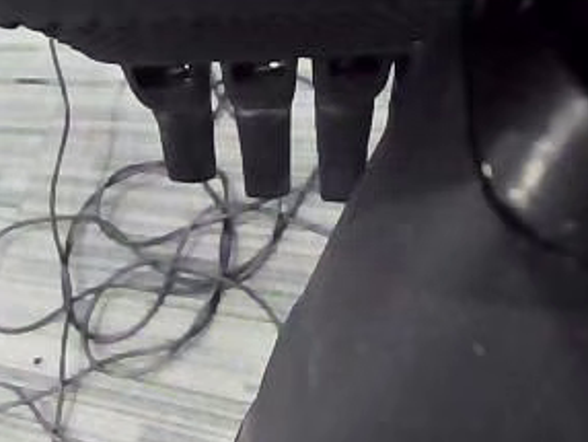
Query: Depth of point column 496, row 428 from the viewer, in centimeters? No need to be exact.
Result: 9 centimeters
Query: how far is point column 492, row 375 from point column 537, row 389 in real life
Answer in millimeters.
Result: 6 millimeters
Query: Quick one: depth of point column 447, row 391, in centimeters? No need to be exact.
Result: 9 centimeters
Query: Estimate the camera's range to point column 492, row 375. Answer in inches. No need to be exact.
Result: 3 inches
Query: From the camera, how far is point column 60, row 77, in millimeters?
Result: 824 millimeters
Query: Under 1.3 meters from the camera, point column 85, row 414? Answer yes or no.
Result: yes
